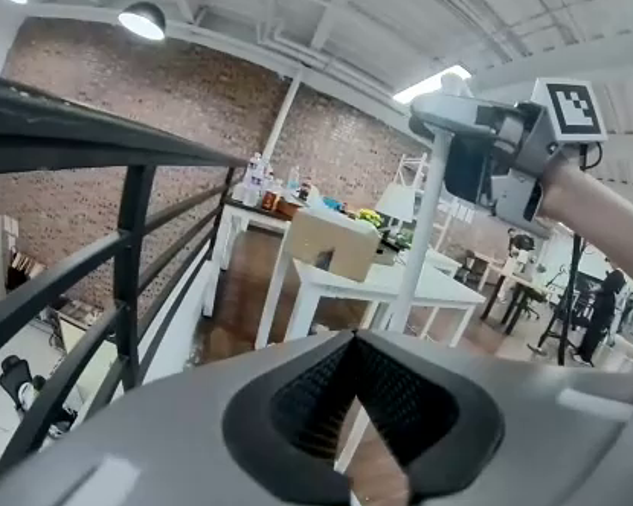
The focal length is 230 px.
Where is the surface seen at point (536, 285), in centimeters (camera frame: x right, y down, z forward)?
(264.3, 50.4, 210.0)

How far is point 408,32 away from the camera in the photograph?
174.3 cm

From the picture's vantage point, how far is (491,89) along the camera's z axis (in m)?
1.650

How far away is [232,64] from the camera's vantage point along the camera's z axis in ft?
8.573

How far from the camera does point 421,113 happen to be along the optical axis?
179 millimetres

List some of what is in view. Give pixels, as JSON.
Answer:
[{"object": "handle", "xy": [427, 211]}]

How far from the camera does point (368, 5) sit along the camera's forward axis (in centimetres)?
154.1

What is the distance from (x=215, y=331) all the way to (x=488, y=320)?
3402 mm

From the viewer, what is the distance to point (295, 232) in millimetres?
643

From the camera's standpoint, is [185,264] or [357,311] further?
[357,311]

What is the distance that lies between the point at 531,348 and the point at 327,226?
332.3cm

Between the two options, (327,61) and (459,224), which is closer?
(327,61)

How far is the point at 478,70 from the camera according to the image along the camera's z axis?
181.1cm

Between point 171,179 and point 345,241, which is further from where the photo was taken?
point 171,179

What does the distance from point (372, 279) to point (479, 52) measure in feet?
9.247

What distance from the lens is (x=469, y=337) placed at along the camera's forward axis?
2.137 m

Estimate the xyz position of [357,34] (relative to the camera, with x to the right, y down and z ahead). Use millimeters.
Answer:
(440, -2744, 2098)

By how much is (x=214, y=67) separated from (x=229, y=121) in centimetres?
84.7
